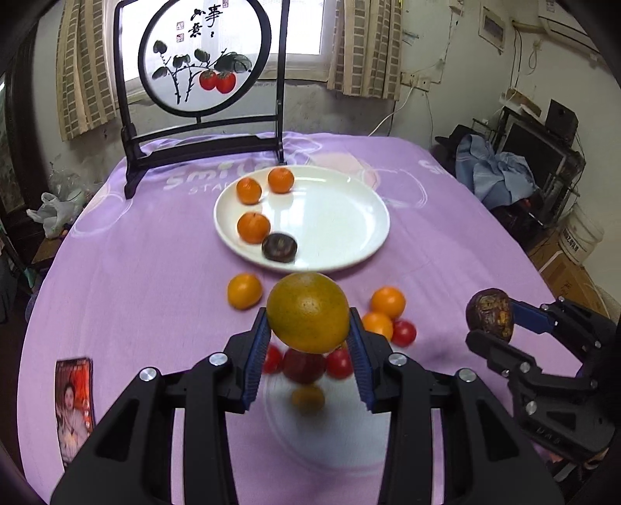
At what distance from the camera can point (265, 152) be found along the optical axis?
52.5 centimetres

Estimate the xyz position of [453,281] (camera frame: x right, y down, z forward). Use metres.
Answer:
(0.213, 0.036, 0.299)

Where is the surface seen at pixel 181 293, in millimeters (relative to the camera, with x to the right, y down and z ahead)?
(-151, 44, 259)

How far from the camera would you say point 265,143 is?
1.565 ft

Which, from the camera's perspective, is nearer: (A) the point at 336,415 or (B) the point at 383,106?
(A) the point at 336,415

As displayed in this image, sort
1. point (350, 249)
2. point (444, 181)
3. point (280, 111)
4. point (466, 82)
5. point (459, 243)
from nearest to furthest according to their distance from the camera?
1. point (350, 249)
2. point (459, 243)
3. point (280, 111)
4. point (444, 181)
5. point (466, 82)

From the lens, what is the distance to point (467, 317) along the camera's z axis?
0.134 metres

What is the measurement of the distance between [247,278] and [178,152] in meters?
0.388

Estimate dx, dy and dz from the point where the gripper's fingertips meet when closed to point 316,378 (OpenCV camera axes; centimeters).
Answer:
(0.9, 7.3, 6.0)

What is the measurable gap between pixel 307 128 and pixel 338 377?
1.140 metres

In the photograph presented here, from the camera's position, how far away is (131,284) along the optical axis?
255mm

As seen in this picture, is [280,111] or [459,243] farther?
[280,111]

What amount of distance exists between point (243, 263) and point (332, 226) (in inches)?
5.65

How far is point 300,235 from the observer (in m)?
0.338

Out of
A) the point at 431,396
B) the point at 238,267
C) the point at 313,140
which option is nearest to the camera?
the point at 431,396

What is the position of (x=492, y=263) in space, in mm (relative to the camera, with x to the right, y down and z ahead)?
(323, 13, 324)

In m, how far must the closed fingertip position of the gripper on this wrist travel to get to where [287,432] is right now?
0.128

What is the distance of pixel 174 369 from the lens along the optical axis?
19.6cm

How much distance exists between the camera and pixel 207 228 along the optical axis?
0.337m

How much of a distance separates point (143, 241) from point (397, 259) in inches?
15.17

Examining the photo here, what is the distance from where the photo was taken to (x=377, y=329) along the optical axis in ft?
0.712

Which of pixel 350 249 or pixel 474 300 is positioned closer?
pixel 474 300

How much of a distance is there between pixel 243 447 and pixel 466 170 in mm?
1261

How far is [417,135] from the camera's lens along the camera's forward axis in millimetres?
1148

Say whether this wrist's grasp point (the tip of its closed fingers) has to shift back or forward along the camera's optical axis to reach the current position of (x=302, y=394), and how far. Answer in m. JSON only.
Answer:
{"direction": "forward", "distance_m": 0.047}

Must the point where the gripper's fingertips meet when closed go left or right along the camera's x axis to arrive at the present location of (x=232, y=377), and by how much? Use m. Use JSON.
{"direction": "left", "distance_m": 0.025}

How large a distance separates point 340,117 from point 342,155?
2.315 ft
